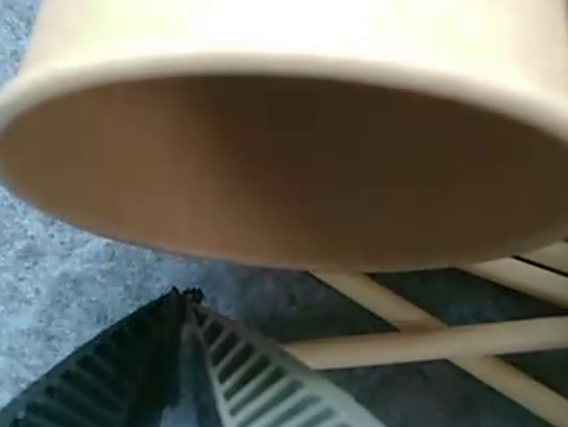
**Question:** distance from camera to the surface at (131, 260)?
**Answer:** 0.131 m

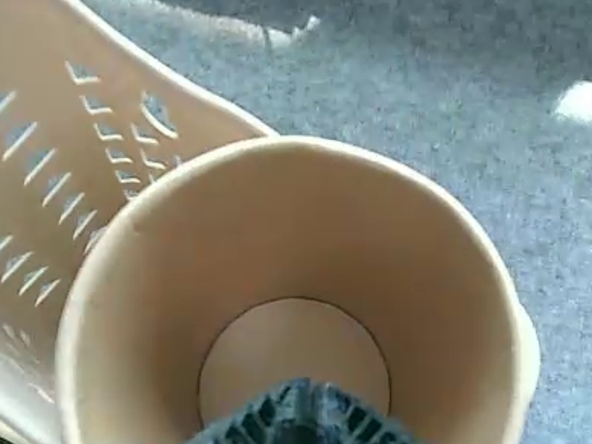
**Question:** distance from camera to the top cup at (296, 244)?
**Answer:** 0.150 m

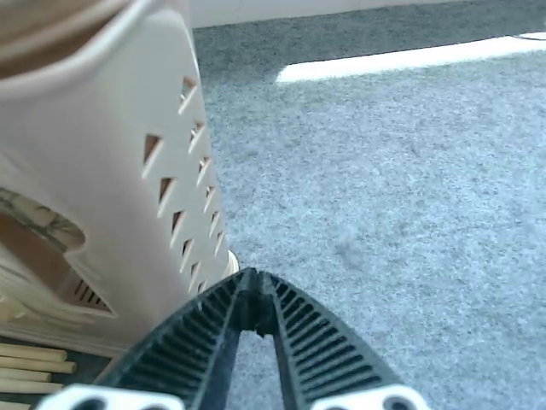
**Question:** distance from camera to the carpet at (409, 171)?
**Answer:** 0.268 m

